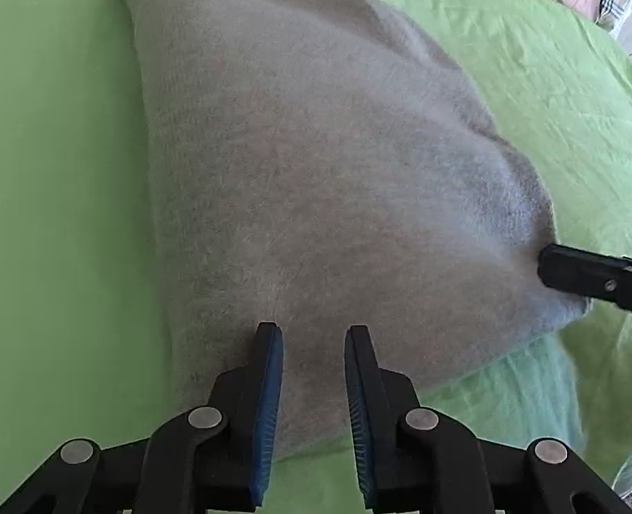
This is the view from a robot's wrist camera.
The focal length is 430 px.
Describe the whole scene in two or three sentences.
A soft, fuzzy grey-brown cloth lies on a wrinkled light green fabric surface. The two black jaws of a gripper reach in from the bottom edge, and another black tip touches the cloth at its right corner. Small bits of other items show at the right-hand edge of the photo.
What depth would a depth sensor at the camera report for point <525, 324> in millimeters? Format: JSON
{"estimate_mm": 187}
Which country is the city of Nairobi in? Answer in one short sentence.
Nairobi is in Kenya.
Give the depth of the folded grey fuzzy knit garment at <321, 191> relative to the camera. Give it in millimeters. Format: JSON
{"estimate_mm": 151}
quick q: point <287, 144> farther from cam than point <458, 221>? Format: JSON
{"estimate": false}
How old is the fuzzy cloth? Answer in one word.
Unknown
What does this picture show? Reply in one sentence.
It shows a fuzzy grey-brown cloth lying on light green fabric, with black gripper parts at the bottom and right.
